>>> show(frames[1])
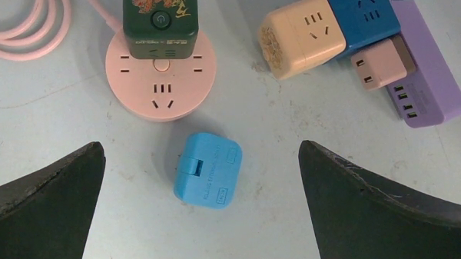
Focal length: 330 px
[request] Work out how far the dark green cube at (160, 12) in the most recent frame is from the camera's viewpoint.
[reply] Approximately 0.245 m.
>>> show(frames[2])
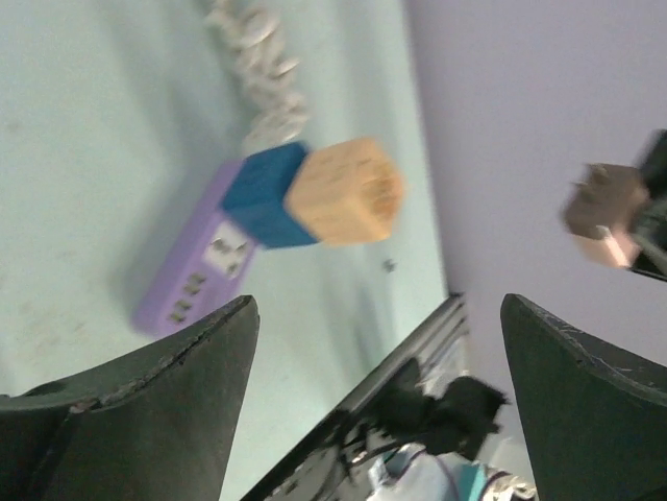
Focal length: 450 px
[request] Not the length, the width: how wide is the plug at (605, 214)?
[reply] Looks like 0.035 m.
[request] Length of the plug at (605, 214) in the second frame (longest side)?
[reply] It's about 0.054 m long.
